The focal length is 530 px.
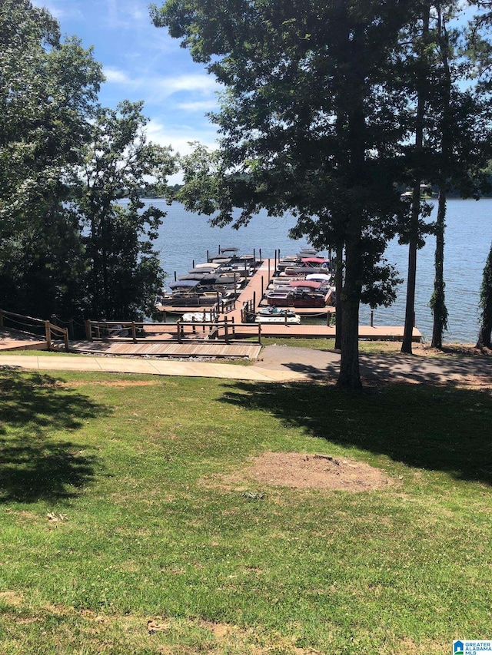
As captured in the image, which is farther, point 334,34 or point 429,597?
point 334,34

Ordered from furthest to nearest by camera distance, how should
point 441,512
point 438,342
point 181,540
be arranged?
point 438,342
point 441,512
point 181,540

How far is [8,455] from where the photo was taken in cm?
798

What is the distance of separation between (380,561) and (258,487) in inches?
94.2

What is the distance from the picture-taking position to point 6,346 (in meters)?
18.0

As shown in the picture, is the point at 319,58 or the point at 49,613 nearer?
the point at 49,613

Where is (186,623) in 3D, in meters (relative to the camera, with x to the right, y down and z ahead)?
(-0.51, 2.55, 4.52)

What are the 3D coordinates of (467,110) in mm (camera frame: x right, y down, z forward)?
(5398, -5295, 12789)

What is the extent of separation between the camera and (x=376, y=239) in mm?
14312

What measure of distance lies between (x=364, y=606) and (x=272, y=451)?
4.62 meters

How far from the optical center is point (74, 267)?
25.4 m

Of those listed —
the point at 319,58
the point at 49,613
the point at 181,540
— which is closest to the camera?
the point at 49,613

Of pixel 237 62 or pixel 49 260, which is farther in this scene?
pixel 49 260

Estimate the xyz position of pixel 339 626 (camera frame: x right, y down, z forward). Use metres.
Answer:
(0.81, 2.61, 4.58)

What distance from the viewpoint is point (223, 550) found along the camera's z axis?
586cm

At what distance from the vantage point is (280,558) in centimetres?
575

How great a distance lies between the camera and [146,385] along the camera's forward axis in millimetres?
14008

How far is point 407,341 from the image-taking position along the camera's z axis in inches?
890

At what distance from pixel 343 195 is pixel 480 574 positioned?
8672 millimetres

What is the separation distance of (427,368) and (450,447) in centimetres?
867

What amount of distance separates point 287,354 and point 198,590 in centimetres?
1524

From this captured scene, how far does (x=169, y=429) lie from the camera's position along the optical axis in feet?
33.5

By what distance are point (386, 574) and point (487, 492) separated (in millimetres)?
3410
